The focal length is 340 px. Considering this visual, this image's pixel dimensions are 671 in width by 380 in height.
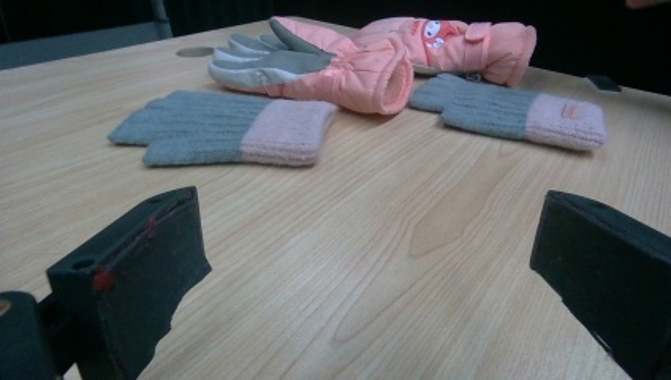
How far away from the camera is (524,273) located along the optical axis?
6.46 inches

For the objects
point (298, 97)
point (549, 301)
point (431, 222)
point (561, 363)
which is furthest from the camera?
point (298, 97)

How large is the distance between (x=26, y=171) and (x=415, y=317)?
0.839 ft

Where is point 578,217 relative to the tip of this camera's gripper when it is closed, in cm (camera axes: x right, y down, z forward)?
(4.5, -0.1, -3.7)

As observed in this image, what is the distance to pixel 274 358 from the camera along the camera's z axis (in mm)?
129

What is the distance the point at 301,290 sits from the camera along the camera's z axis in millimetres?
154

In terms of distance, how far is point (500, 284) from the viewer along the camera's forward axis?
0.159 meters

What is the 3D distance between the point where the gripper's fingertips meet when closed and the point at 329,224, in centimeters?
7.8

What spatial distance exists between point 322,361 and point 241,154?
14.7cm

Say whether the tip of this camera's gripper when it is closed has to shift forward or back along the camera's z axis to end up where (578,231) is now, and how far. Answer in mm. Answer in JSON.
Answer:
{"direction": "back", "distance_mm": 37}

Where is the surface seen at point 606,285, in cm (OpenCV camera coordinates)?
(5.5, 1.9, 6.9)

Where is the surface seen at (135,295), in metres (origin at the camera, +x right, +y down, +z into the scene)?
(-0.039, 0.020, 0.066)

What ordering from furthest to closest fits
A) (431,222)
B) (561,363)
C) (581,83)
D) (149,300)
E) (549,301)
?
(581,83), (431,222), (549,301), (561,363), (149,300)

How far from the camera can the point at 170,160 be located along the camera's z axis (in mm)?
226

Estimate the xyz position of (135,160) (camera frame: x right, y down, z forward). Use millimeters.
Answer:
(-138, -20, 235)

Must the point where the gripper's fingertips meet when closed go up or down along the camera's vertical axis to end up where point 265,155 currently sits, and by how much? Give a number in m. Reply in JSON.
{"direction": "up", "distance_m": 0.031}

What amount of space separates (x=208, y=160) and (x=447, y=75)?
0.251 meters

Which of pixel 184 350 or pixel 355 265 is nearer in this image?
pixel 184 350

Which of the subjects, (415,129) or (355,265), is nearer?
(355,265)

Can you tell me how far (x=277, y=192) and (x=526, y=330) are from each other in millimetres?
145

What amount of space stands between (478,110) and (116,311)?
0.947ft

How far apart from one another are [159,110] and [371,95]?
0.172 metres

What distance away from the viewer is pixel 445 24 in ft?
1.228

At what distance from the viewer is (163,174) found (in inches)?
8.75

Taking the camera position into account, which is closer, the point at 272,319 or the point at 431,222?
the point at 272,319

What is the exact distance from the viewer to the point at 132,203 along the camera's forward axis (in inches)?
7.83

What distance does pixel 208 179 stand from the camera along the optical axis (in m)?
0.219
